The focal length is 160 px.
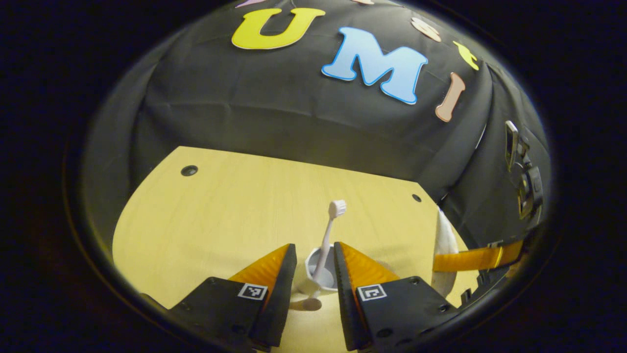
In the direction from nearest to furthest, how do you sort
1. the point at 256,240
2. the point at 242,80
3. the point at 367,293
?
the point at 367,293 → the point at 256,240 → the point at 242,80

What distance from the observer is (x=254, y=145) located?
541mm

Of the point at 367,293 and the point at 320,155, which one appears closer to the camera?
the point at 367,293

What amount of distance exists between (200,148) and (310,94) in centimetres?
48.4

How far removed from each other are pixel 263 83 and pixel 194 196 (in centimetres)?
43.5

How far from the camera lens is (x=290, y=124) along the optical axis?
1.661 ft

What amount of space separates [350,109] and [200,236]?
23.84 inches

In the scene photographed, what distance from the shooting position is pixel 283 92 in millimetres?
429

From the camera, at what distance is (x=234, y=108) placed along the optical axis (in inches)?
17.22

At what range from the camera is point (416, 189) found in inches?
27.99

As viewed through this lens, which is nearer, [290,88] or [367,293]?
[367,293]

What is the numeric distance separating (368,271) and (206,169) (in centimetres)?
52.1

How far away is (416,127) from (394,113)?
0.385ft

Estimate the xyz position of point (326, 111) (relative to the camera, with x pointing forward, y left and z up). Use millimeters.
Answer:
(488, -42, 265)

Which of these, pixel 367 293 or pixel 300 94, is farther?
pixel 300 94

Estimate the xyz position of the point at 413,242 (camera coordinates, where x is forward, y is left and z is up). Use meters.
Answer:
(0.386, -0.313, -0.224)

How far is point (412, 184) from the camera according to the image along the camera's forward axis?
74.3 centimetres

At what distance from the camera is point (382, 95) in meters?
0.466

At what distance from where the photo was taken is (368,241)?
1.177 feet

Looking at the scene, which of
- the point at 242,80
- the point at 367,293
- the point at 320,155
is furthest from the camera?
the point at 320,155

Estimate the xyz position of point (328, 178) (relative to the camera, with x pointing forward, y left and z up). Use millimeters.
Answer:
(563, -52, 7)

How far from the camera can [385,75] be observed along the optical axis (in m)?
0.403

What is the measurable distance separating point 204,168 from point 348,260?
1.668ft
